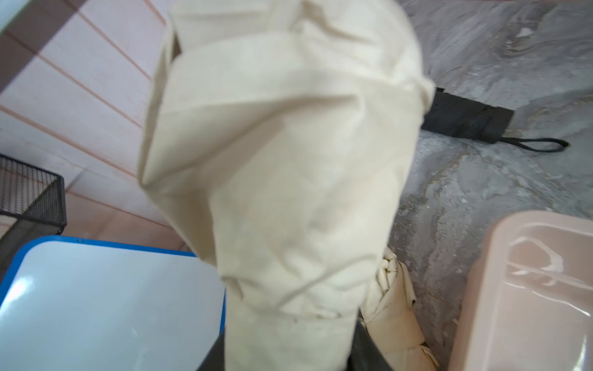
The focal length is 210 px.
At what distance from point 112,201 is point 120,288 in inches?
7.97

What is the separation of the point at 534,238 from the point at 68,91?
1.740 ft

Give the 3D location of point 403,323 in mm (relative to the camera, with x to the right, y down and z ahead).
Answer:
(127, 140, 232)

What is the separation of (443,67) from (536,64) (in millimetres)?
124

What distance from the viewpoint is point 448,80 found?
0.375 m

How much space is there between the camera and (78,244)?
0.200m

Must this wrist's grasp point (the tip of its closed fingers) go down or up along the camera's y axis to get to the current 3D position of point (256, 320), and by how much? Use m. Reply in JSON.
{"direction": "up", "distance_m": 0.018}

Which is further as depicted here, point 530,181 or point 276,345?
point 530,181

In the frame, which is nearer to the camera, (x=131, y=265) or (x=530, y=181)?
(x=131, y=265)

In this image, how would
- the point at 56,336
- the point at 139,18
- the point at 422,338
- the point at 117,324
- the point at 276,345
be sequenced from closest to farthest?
the point at 276,345 → the point at 56,336 → the point at 117,324 → the point at 422,338 → the point at 139,18

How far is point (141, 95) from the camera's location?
31.3cm

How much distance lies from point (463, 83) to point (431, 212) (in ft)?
0.764

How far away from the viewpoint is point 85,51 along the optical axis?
0.845ft

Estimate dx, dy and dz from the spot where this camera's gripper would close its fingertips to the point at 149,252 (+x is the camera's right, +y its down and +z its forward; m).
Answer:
(-0.161, 0.017, 0.141)

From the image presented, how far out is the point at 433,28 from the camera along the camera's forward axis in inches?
16.91

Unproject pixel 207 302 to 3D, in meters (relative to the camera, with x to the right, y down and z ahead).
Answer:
(-0.106, 0.135, 0.266)

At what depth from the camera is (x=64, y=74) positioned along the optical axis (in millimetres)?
256

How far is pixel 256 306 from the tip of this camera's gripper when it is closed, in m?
0.045

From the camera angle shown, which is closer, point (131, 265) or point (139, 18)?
point (131, 265)

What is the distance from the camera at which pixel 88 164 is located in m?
0.309

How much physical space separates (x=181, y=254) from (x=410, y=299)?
10.97 inches

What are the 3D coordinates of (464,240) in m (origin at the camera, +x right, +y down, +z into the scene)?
(0.237, 0.065, 0.282)

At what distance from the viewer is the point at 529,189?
0.907 feet

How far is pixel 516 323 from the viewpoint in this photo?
9.28 inches

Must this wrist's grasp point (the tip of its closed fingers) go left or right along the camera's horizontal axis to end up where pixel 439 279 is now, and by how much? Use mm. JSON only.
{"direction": "right", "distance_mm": 199}

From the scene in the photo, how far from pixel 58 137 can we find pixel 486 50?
0.687 m

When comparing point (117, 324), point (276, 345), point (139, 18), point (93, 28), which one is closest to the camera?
point (276, 345)
